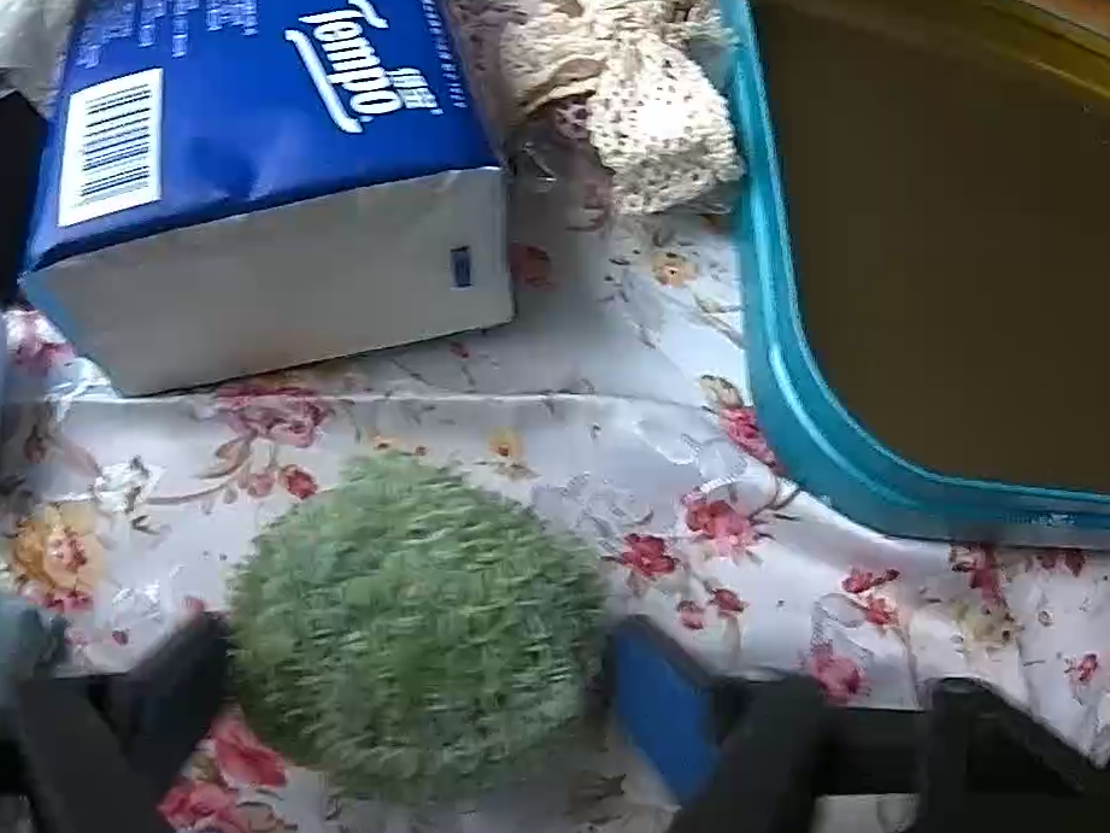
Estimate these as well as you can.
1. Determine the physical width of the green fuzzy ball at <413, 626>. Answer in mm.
54 millimetres
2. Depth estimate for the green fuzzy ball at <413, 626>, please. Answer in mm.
Looks like 122 millimetres.
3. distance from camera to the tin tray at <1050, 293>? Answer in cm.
22.7 centimetres.
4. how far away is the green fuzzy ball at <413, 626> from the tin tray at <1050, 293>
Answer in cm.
approx 23.0 centimetres
